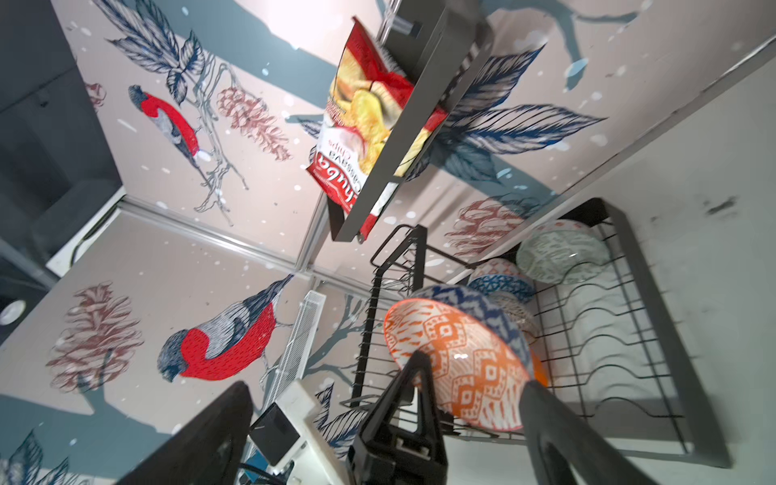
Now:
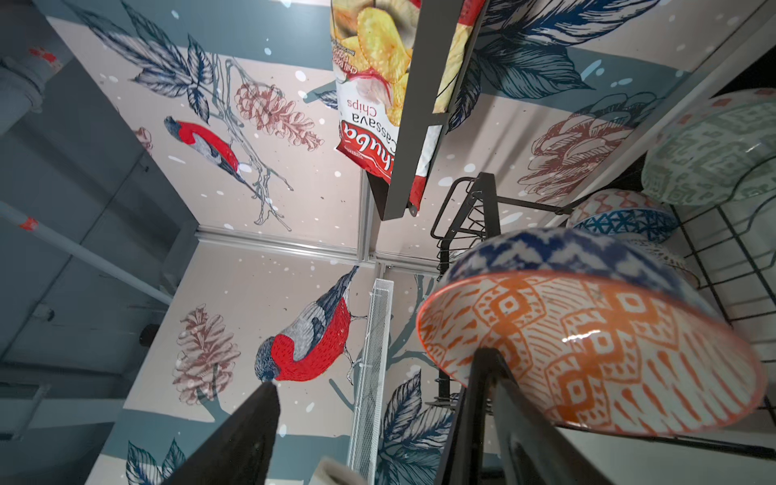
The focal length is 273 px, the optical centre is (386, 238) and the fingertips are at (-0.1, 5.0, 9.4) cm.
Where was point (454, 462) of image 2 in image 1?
[367, 426]
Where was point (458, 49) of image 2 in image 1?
[420, 142]
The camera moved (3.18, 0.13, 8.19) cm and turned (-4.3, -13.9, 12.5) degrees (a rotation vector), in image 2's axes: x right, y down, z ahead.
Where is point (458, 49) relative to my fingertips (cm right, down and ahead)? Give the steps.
Same point in image 1: (420, 142)
Lens distortion: small
With the camera's turn undone = (420, 142) rotated by (4.3, 13.9, -12.5) degrees = (466, 99)
Parallax in y = 99 - 49 = 50 px
Pixels from centre = 99 - 238 = -139 px
Depth = (focal length * move down - pixels from centre * move ahead) / parallax = (273 * 0.13 - (-139) * 8.19) / 50 = (35.49 - (-1138.41)) / 50 = 1173.9 / 50 = 23.5 cm
Right of the camera ≈ 6.3 cm
Down from the camera ≈ -15.3 cm
From the fingertips = (right, down, depth) - fingertips = (6.3, -15.3, 23.5) - (-0.1, 5.0, 9.4) = (6.4, -20.3, 14.1) cm
Would the fingertips close on that exact spot? no
